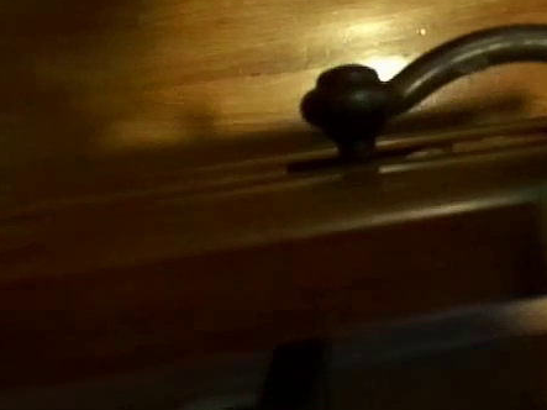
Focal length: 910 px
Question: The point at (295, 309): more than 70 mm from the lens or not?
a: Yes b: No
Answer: a: Yes

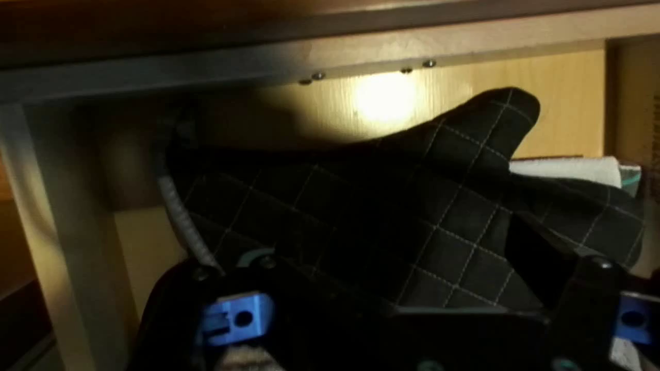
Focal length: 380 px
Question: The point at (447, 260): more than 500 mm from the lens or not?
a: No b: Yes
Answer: a: No

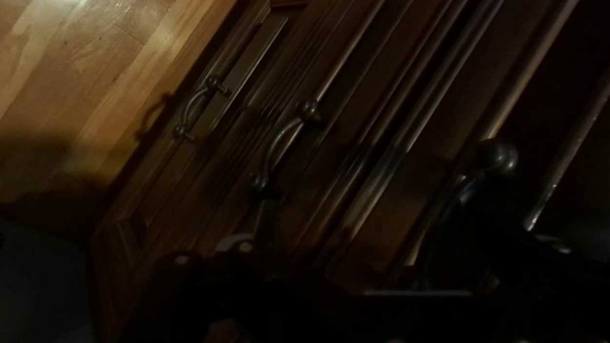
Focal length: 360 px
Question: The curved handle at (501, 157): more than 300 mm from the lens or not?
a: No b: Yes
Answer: a: No

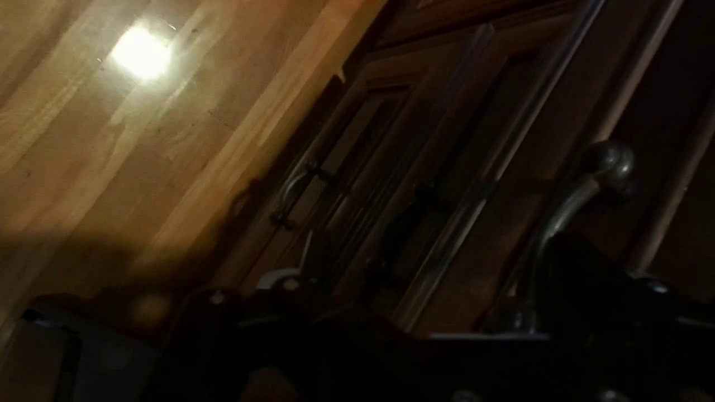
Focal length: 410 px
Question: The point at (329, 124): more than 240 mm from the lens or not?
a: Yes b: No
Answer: a: Yes

